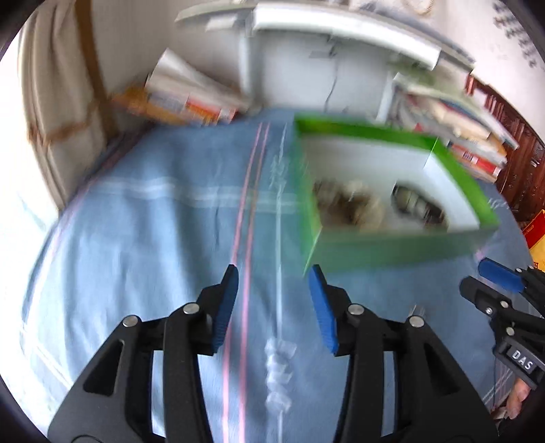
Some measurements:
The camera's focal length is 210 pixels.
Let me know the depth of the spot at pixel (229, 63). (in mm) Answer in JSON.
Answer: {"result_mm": 414}
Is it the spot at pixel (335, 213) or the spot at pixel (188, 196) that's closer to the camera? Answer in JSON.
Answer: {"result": "spot at pixel (335, 213)"}
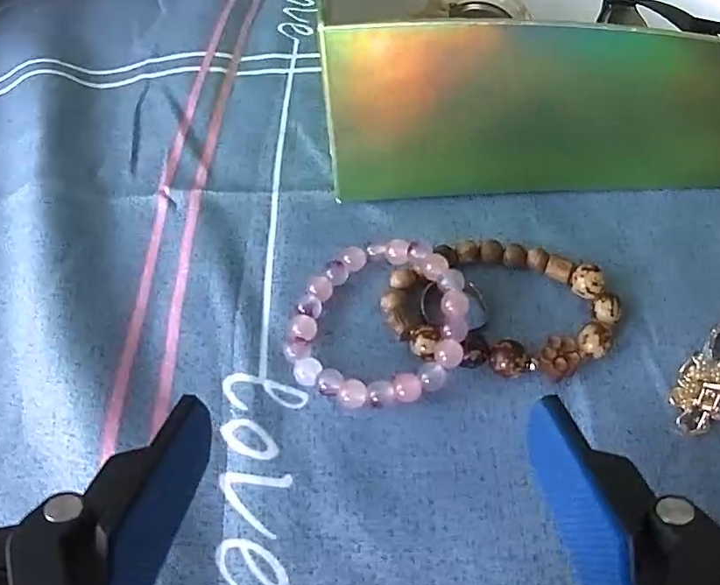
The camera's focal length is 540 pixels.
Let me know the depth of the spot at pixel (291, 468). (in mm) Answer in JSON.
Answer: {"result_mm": 143}
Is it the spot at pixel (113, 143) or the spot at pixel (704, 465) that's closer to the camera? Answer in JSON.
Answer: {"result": "spot at pixel (704, 465)"}
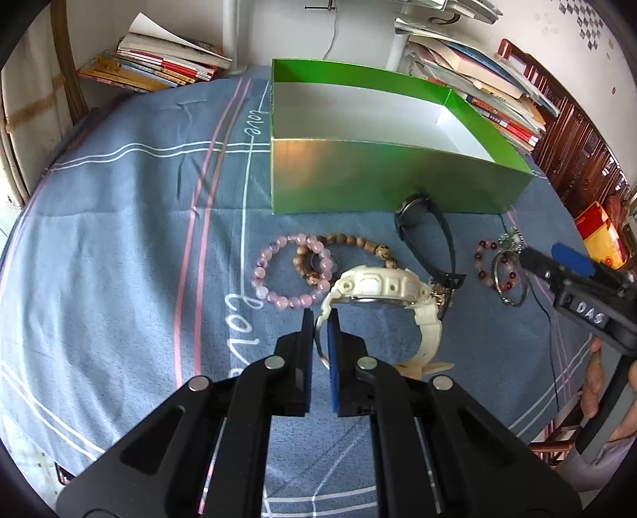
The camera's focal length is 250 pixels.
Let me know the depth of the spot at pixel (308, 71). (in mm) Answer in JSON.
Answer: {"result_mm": 251}
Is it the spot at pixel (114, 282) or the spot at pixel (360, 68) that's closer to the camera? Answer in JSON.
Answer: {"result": "spot at pixel (114, 282)"}
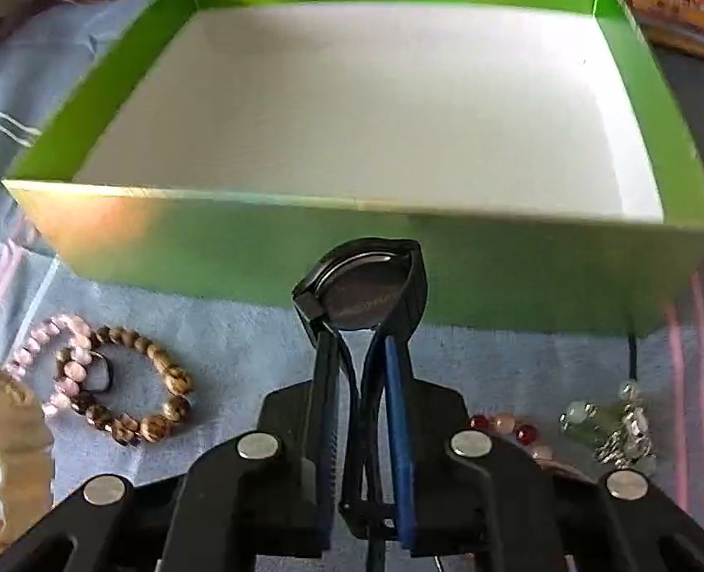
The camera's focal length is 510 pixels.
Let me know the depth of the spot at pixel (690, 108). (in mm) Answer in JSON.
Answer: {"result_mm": 250}
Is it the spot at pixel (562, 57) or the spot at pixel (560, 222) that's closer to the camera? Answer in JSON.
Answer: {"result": "spot at pixel (560, 222)"}
